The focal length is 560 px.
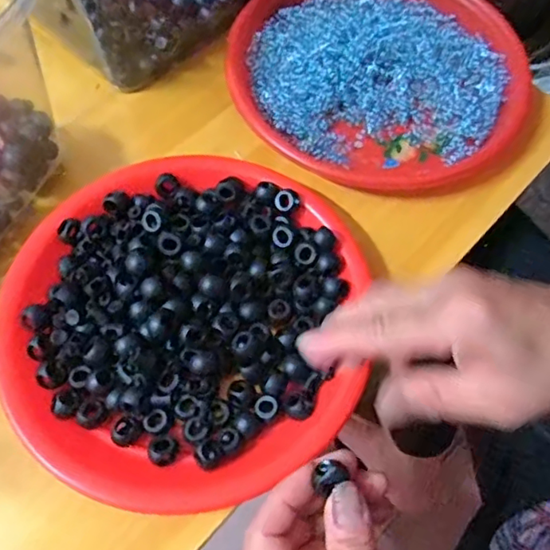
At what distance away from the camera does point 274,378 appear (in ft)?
1.14

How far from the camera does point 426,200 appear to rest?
1.406 feet

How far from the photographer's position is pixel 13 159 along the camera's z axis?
38.0cm

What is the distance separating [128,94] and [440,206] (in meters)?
0.27

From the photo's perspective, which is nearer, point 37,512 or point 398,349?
point 398,349

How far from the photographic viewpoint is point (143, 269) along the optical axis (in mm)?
349

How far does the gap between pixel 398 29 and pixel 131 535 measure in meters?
0.43

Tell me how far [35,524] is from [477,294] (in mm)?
280

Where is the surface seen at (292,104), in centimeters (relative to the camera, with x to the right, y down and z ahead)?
(1.4, -13.6, 44.5)

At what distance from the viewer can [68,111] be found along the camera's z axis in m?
0.46

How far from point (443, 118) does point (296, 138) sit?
12.2 cm

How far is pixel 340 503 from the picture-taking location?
0.859 feet

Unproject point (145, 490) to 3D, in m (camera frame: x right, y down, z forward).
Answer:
(-0.072, 0.120, 0.319)

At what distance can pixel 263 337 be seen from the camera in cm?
36.2

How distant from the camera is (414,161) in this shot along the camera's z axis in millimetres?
437

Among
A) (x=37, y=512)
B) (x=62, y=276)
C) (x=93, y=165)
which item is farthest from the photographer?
(x=93, y=165)

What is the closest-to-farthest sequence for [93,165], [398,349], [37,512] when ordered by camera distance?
[398,349] → [37,512] → [93,165]

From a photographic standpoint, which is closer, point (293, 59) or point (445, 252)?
point (445, 252)

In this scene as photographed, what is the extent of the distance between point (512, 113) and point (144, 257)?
31.1 cm

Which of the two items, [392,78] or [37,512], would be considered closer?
[37,512]

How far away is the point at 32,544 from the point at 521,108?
46.1 cm

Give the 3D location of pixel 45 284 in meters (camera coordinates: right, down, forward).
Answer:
(-0.150, 0.006, 0.375)

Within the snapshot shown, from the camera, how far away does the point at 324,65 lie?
1.483 ft
